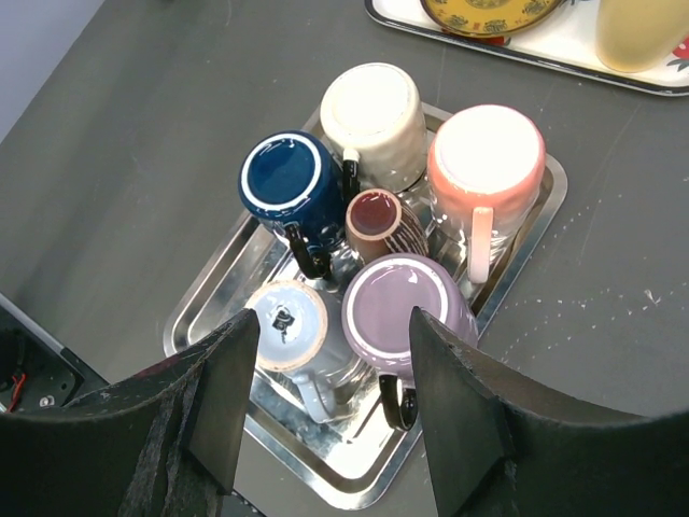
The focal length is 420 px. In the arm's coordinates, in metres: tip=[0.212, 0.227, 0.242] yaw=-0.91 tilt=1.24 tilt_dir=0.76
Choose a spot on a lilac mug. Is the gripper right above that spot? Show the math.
Lilac mug: pixel (398, 282)
Where the gripper would land: (390, 364)
Error right in the image ≈ 0.007 m
Error up in the image ≈ 0.055 m
Image right, in the arm's axes = (cos(yaw), sin(yaw)) = (cos(-0.91), sin(-0.91)) = (0.614, -0.790)
Image up, in the arm's axes = (-sin(yaw), cos(yaw)) = (0.790, 0.614)
Move = error right × image right + error up × image up = 0.007 × (0.614, -0.790) + 0.055 × (0.790, 0.614) = (0.048, 0.028) m
Goal = tip + move = (0.212, 0.227) + (0.048, 0.028) = (0.260, 0.255) m
Length of the move = √(0.048² + 0.028²) = 0.056 m
Lined up (within 0.02 m)? 0.056 ≥ 0.02, so no
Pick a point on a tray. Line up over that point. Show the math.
Tray: pixel (350, 458)
Where the gripper would land: (390, 364)
Error right in the image ≈ -0.049 m
Error up in the image ≈ -0.065 m
Image right, in the arm's axes = (cos(yaw), sin(yaw)) = (cos(-0.91), sin(-0.91)) = (0.614, -0.790)
Image up, in the arm's axes = (-sin(yaw), cos(yaw)) = (0.790, 0.614)
Move = error right × image right + error up × image up = -0.049 × (0.614, -0.790) + (-0.065) × (0.790, 0.614) = (-0.081, -0.001) m
Goal = tip + move = (0.212, 0.227) + (-0.081, -0.001) = (0.131, 0.226) m
Length of the move = √((-0.081)² + (-0.001)²) = 0.081 m
Lined up to begin with (within 0.02 m)? 0.081 ≥ 0.02, so no
